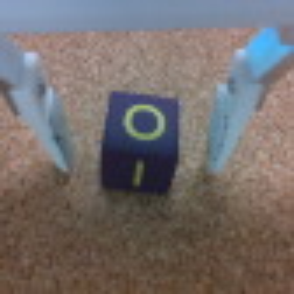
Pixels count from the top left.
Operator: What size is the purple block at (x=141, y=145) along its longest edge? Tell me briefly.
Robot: Around 4.6 cm long.
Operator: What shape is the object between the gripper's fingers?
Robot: It is shaped like a cube.
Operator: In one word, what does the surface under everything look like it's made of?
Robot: Cork
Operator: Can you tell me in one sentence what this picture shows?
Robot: A dark purple block with yellow markings sits on a speckled brown surface between the two fingers of a gripper.
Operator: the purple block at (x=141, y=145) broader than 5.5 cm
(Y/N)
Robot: N
